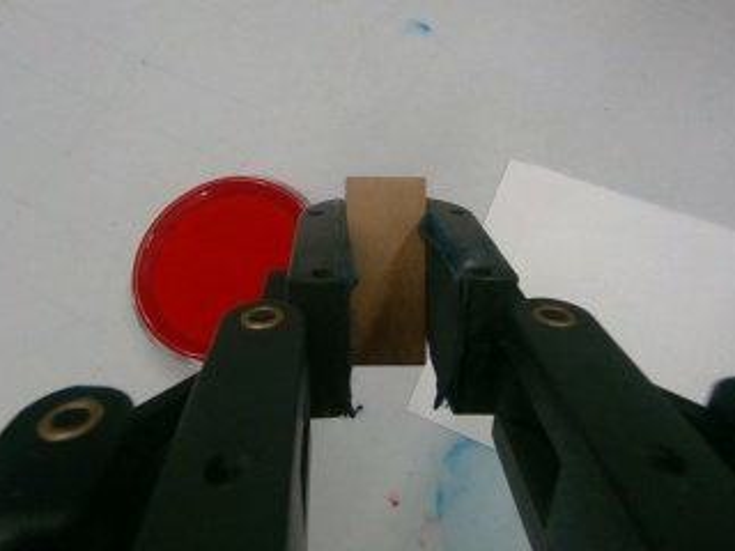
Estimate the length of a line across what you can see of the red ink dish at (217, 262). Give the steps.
True size ≈ 7.4 cm
Edge pixels: (147, 324), (275, 182)
Apparent size = √((275 − 147)² + (324 − 182)²) = 191 px
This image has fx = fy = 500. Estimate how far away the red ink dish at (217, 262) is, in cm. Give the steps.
Depth = focal length × true size ÷ apparent size = 500 × 7.4 ÷ 191 = 19.4 cm
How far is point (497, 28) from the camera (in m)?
0.232
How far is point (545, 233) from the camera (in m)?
0.197
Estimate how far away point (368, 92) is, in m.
0.229
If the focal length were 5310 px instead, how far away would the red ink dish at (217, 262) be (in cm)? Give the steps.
Depth = focal length × true size ÷ apparent size = 5310 × 7.4 ÷ 191 = 205.7 cm
